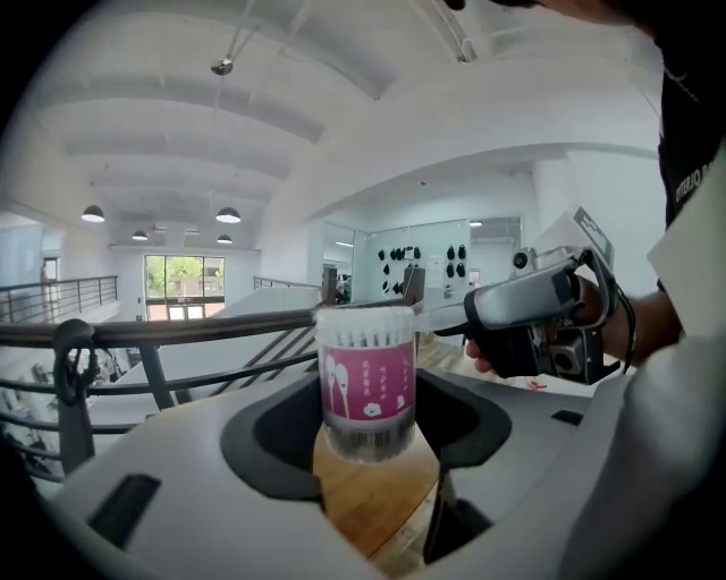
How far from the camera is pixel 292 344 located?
6.757 feet

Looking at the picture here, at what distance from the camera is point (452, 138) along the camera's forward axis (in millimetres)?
1022

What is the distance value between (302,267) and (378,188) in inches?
90.00

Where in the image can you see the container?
[366, 384]

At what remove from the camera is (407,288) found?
1439 mm

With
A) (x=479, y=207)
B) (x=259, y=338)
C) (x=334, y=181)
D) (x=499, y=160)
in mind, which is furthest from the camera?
(x=479, y=207)

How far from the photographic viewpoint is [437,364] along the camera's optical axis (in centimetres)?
226.2

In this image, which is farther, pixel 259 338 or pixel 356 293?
pixel 356 293

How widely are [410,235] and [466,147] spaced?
102.54 inches

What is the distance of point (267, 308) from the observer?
1.904m

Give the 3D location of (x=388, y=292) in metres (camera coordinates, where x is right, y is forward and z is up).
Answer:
(0.544, 3.965, -0.097)

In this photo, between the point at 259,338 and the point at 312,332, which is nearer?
the point at 259,338

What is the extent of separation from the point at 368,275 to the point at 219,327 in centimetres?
402.2

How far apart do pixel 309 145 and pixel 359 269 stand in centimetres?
295.7

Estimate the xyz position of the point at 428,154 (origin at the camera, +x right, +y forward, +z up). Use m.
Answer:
(0.532, 1.184, 1.138)

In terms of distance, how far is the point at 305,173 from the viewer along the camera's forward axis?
9.095 ft

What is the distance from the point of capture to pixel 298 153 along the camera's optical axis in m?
2.880

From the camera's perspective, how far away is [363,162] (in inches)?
67.61
